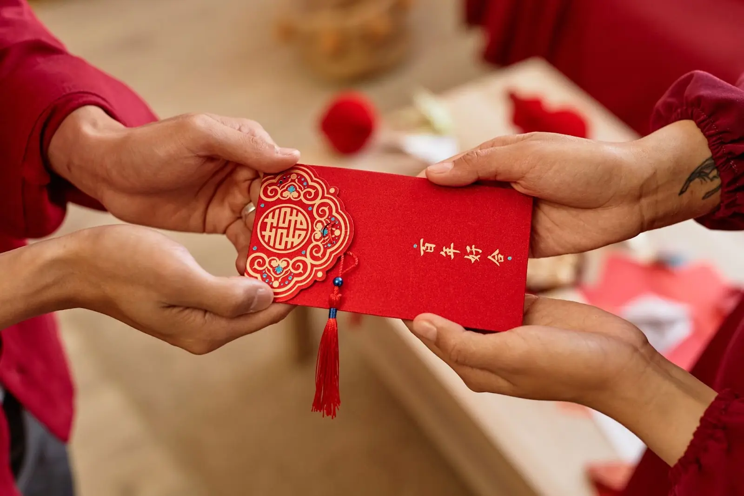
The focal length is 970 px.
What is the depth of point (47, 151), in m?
0.627
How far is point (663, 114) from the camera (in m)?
0.619
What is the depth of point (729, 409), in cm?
52.3
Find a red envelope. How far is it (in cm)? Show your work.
Pixel: (393, 245)
Endpoints: (255, 225), (524, 264)
Apparent size = √((524 - 255)² + (264 - 225)²) = 272 px
Real size ≈ 16.9 cm
Depth = focal length × real size / apparent size = 970 × 16.9 / 272 = 60.3 cm
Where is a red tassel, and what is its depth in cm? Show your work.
Pixel: (330, 351)
Endpoints: (323, 415), (342, 255)
Apparent size = √((342 - 323)² + (415 - 255)²) = 161 px
Real size ≈ 10.0 cm
Depth = focal length × real size / apparent size = 970 × 10.0 / 161 = 60.2 cm
